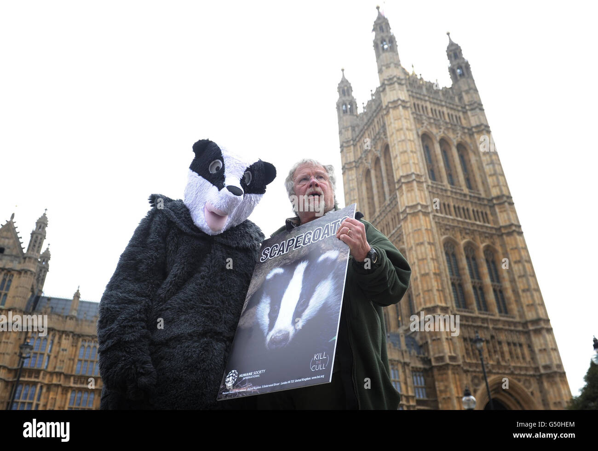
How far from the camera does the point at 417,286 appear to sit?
2939 centimetres

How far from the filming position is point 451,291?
99.5 ft

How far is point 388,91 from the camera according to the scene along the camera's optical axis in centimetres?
3734

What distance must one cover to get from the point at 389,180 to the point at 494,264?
11165mm

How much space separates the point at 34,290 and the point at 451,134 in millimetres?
34687

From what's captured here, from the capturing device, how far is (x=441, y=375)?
2614 centimetres

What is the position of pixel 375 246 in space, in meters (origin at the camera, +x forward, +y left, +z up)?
(2.24, -0.41, -0.11)

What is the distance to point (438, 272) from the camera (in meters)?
29.4

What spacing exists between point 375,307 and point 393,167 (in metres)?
33.6

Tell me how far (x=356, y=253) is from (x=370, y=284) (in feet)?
0.59

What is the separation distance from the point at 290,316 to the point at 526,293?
34502mm

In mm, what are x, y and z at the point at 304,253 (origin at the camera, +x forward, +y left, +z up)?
(2381, -33, -156)

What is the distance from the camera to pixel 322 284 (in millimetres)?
2135

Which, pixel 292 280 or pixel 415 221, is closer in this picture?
pixel 292 280

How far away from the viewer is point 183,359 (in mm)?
2287

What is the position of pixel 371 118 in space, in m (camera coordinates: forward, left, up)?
(40.94, -7.06, 10.45)

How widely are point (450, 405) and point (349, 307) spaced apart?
85.9ft

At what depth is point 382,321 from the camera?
8.02ft

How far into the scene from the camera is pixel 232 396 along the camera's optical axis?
2.11 meters
